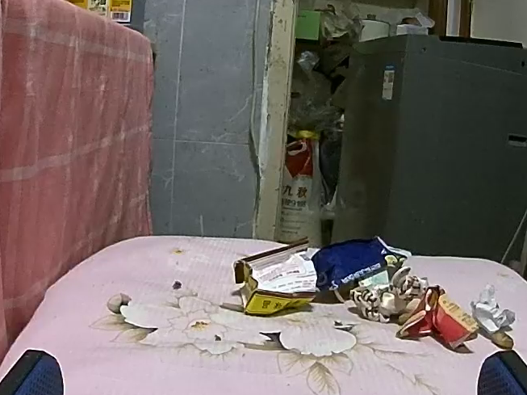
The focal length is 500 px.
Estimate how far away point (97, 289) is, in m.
0.383
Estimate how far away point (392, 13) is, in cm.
209.3
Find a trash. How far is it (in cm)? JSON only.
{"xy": [278, 279], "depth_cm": 38.6}
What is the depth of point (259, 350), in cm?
31.1
